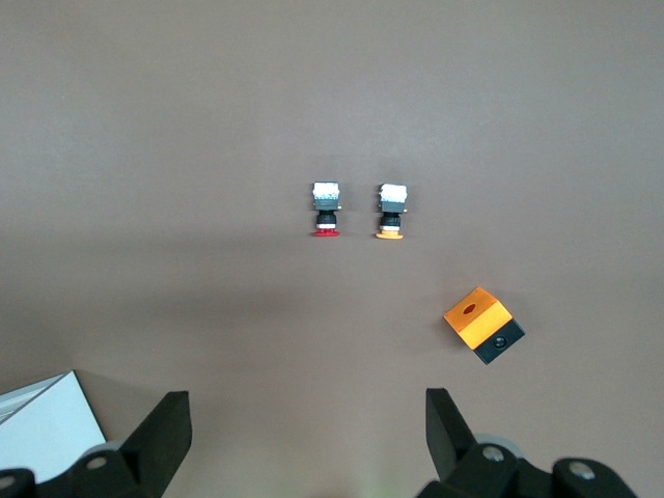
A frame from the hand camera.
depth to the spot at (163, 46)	54 centimeters.
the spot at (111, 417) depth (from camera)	64 centimeters.
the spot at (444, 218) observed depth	59 centimeters.
